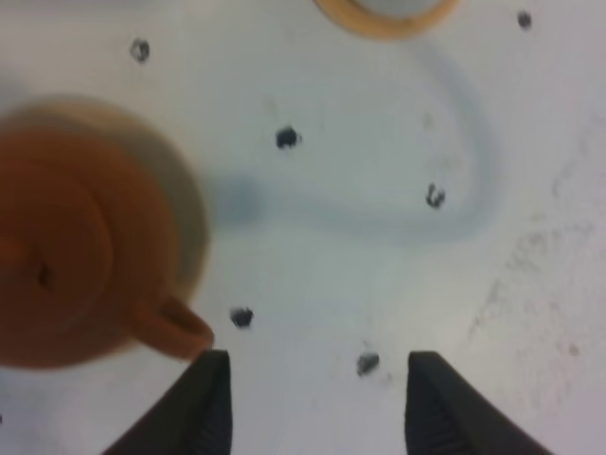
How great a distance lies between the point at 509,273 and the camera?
0.264 m

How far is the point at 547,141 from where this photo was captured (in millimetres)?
260

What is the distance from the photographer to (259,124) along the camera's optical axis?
25.0 cm

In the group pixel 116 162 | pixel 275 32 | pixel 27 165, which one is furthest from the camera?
pixel 275 32

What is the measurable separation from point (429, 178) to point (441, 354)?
3.14 inches

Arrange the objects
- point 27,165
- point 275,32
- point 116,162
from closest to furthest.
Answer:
point 27,165
point 116,162
point 275,32

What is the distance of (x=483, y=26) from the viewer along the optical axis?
25.4 cm

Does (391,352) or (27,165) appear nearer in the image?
(27,165)

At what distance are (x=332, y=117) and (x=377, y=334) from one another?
9.9 cm

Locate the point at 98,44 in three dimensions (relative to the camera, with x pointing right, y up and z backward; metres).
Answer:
(-0.085, 0.076, -0.242)

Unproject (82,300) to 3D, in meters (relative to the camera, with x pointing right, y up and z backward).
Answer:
(-0.070, -0.024, -0.186)

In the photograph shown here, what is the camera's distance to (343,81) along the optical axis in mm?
251

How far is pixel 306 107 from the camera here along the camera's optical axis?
251mm

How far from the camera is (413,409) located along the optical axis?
11.0cm

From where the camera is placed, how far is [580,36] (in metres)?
0.257

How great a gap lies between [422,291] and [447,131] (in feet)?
0.238

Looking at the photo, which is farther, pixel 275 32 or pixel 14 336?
pixel 275 32

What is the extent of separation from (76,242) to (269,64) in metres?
0.115

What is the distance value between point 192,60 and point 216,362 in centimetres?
17.1

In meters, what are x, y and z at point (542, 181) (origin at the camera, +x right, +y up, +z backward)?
(0.108, 0.020, -0.261)

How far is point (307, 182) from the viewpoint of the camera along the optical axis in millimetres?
253

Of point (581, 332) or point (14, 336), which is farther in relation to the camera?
point (581, 332)

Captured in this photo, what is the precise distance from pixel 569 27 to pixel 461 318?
13.8 centimetres
